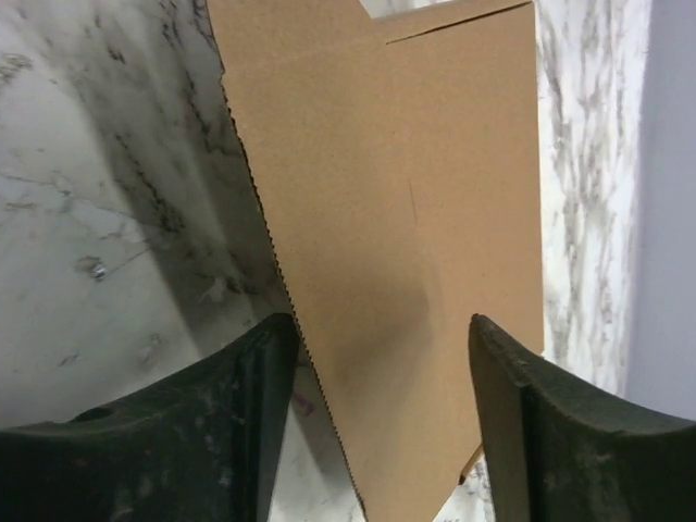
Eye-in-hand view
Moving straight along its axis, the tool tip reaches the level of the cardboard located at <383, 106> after 1.1 in.
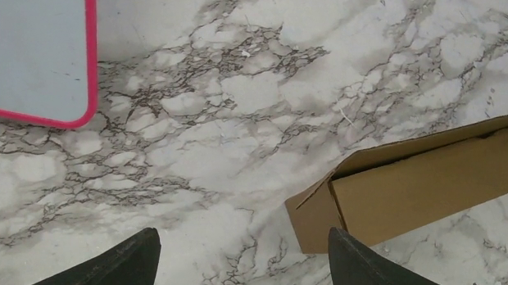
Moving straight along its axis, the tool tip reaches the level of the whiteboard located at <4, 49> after 5.7 in.
